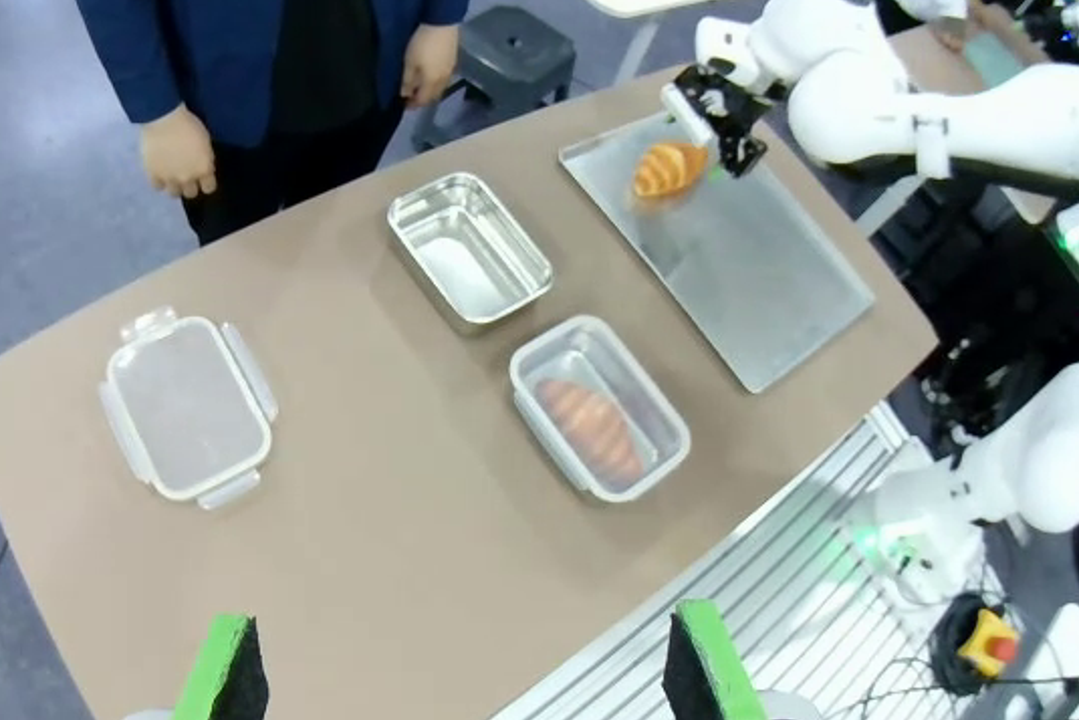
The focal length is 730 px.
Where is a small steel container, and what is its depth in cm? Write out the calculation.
Pixel: (476, 263)
Opposite edges: (421, 189), (513, 311)
Apparent size = √((513 - 421)² + (311 - 189)²) = 153 px
True size ≈ 18.1 cm
Depth = focal length · true size / apparent size = 730 · 18.1 / 153 = 86.4 cm
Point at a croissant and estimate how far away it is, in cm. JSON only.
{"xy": [670, 166], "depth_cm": 90.7}
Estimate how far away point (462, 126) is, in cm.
201.4
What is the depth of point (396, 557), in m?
0.708
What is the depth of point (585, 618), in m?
0.718
